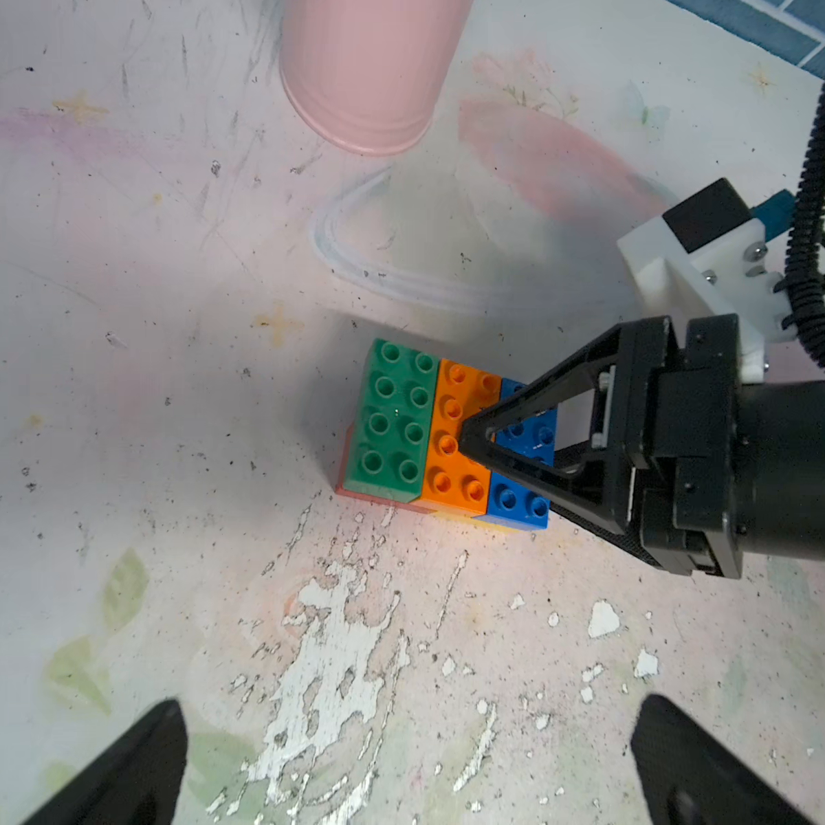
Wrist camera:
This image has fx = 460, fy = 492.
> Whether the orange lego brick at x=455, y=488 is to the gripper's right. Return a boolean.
True
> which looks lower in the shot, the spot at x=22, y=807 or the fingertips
The spot at x=22, y=807
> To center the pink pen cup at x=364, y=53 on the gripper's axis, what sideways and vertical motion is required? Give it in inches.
Left: 0.9 in, up: 5.6 in
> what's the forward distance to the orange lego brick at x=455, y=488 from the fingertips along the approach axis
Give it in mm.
98 mm
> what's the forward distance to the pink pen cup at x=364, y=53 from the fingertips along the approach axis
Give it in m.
0.211 m
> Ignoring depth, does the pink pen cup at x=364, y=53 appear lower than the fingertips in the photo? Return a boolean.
False
